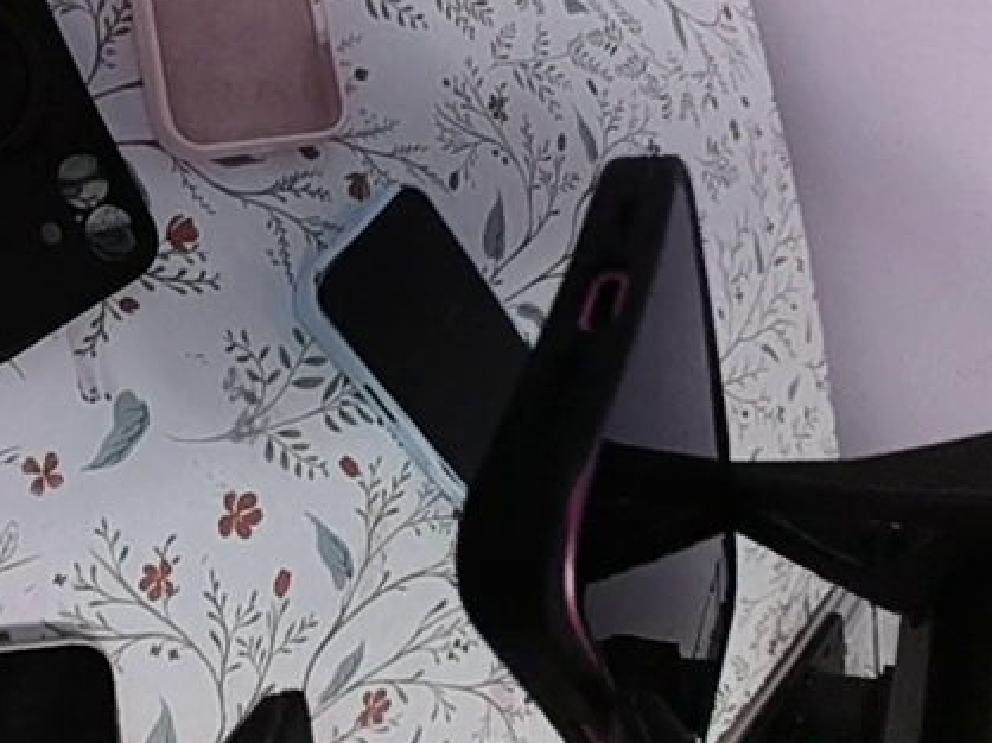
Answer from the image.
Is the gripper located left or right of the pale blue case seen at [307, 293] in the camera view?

right

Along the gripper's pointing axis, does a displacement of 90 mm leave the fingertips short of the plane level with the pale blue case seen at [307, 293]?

yes

